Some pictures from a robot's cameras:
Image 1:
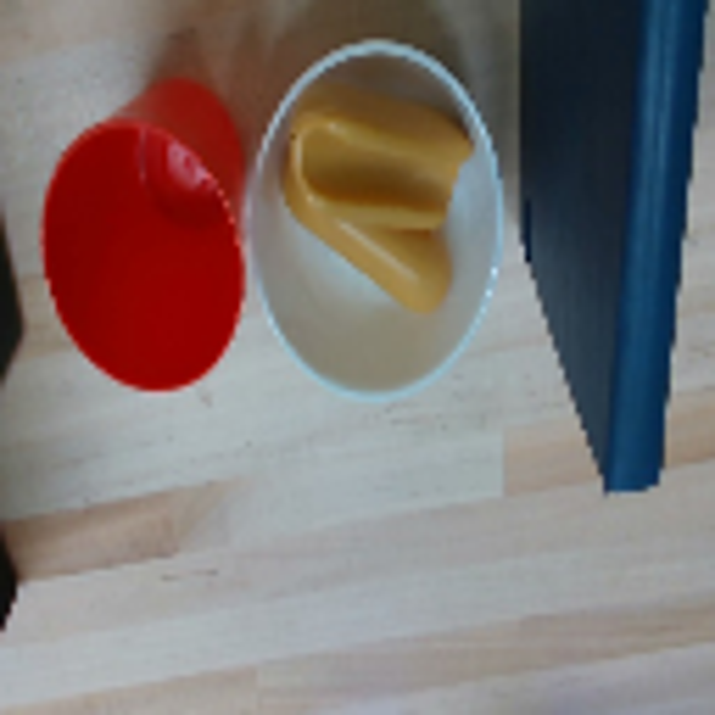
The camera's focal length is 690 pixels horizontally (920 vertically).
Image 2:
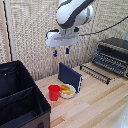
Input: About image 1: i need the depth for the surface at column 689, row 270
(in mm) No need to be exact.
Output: 342
